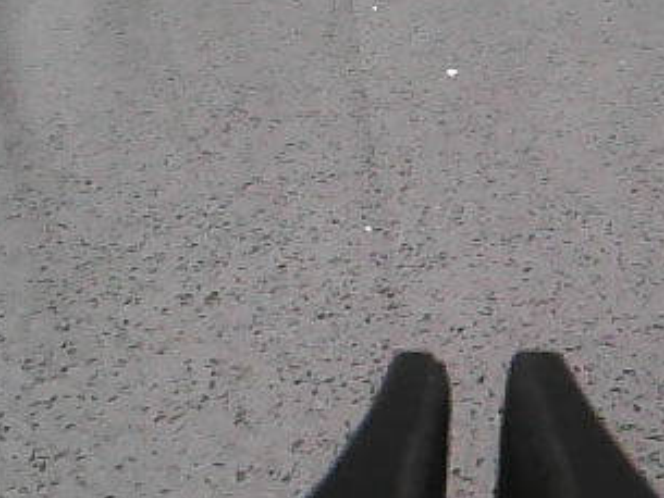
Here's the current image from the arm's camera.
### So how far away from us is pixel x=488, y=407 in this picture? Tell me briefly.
About 10.1 in.

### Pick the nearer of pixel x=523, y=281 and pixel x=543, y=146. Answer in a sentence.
The closer one is pixel x=523, y=281.

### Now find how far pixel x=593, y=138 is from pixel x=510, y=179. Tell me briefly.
1.7 in or so.

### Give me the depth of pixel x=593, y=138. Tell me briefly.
Estimated at 14.8 in.

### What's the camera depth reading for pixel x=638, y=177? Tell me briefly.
Approximately 13.6 in.

